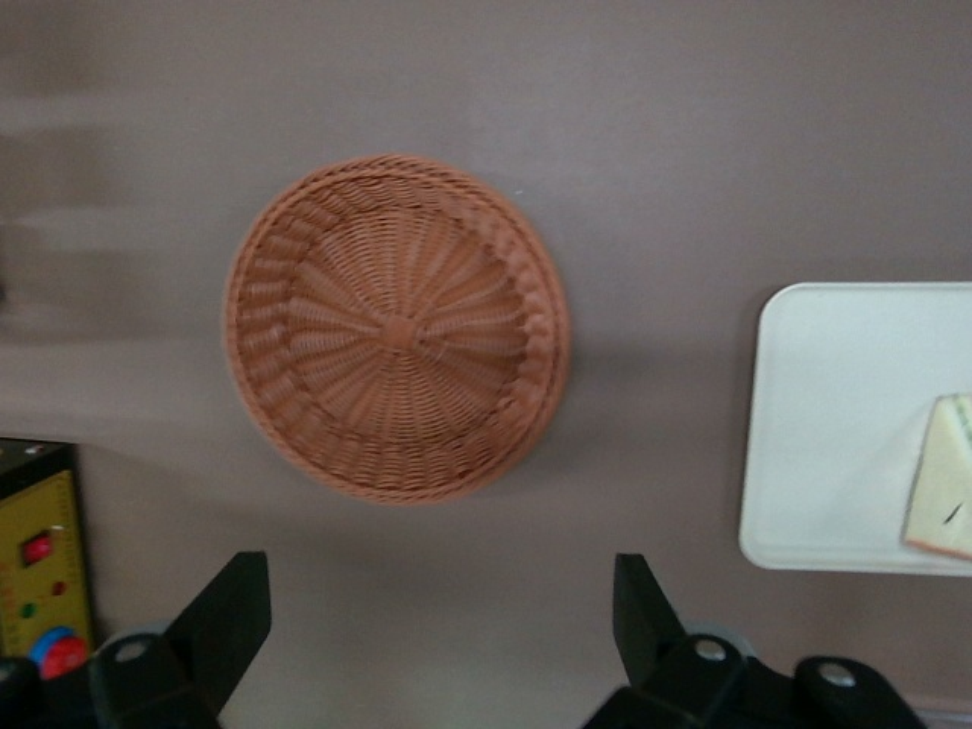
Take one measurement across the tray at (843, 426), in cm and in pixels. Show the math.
Physical size ≈ 26.6 cm
Edge pixels: (855, 284), (855, 570)
Size in the image = 570 - 284 = 286 px
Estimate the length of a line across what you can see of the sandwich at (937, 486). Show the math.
Physical size ≈ 13.9 cm
Edge pixels: (937, 401), (937, 552)
Size in the image = 552 - 401 = 151 px
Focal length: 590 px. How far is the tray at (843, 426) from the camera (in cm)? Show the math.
Depth = focal length × physical size / size in the image = 590 × 26.6 / 286 = 54.9 cm
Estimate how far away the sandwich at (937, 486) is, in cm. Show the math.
Depth = focal length × physical size / size in the image = 590 × 13.9 / 151 = 54.3 cm
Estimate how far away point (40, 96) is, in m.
0.53
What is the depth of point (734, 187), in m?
0.49
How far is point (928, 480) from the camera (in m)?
0.52
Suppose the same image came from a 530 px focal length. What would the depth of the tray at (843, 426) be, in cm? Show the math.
Depth = focal length × physical size / size in the image = 530 × 26.6 / 286 = 49.3 cm
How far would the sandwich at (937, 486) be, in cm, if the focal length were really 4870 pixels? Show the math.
Depth = focal length × physical size / size in the image = 4870 × 13.9 / 151 = 448.3 cm
